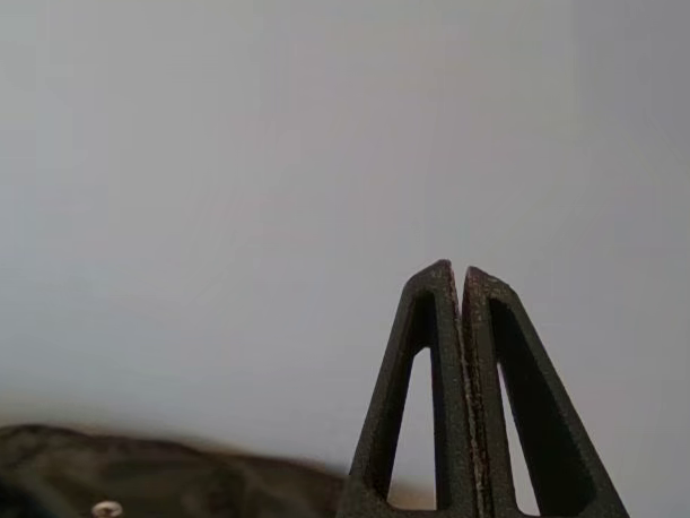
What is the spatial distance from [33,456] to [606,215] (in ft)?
1.669

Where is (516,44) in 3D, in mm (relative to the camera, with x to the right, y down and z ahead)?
(96, -119, 413)

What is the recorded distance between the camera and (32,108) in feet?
1.528

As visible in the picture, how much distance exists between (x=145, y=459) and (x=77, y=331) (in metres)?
0.136

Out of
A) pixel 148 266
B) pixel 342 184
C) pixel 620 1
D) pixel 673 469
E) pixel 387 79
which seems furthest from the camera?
pixel 673 469

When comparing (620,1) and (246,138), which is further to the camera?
(246,138)

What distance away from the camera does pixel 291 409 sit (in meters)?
0.650

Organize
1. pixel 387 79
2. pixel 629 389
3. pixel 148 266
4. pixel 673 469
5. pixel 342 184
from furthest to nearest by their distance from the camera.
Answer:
pixel 673 469 → pixel 629 389 → pixel 148 266 → pixel 342 184 → pixel 387 79

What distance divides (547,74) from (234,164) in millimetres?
201

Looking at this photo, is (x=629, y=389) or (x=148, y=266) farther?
(x=629, y=389)

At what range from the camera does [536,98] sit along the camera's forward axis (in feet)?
1.424

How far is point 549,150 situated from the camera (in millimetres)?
457

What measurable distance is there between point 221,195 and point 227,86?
0.265 feet

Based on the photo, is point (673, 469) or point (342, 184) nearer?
point (342, 184)

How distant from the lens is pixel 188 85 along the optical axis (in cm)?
44.8

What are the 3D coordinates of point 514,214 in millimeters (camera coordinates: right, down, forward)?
(114, -30, 491)

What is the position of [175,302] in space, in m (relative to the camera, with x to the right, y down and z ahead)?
(-0.128, 0.034, 0.570)

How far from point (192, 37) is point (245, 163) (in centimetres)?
8.6

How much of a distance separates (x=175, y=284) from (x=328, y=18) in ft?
0.783

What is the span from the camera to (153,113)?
0.461m

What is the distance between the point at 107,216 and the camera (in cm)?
51.9

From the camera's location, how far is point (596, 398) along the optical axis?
61.4cm

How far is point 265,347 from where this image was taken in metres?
0.597
